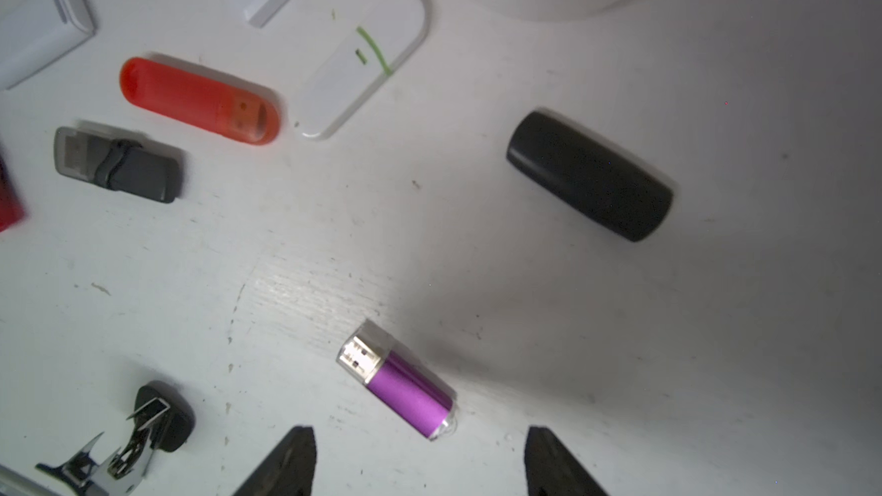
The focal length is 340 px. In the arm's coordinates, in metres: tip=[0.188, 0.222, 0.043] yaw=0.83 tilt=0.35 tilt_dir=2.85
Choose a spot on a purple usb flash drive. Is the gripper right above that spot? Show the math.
Purple usb flash drive: pixel (368, 357)
Where the gripper would land: (425, 382)
Offset right in the picture ≈ -0.023 m
Offset up in the picture ≈ 0.007 m
Picture right, in the arm's axes = (cos(yaw), sin(yaw)) = (cos(0.83), sin(0.83)) = (0.675, 0.738)
Picture up, in the arm's axes = (-sin(yaw), cos(yaw)) = (-0.738, 0.675)
Move = offset right * picture right + offset up * picture up = -0.023 * (0.675, 0.738) + 0.007 * (-0.738, 0.675) = (-0.021, -0.012) m
Target = tip + move = (0.188, 0.222) + (-0.021, -0.012) = (0.167, 0.210) m
Length of the move = sqrt((-0.021)^2 + (-0.012)^2) = 0.024 m
Lined up (within 0.02 m)? 0.024 >= 0.02, so no
